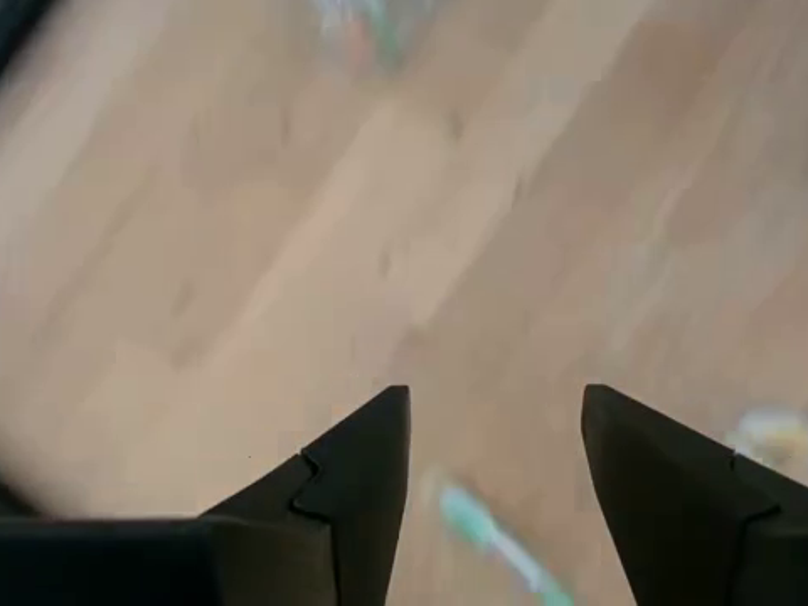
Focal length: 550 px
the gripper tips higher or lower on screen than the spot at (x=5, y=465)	higher
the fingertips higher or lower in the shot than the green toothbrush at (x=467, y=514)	higher
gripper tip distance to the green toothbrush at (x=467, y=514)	20 centimetres
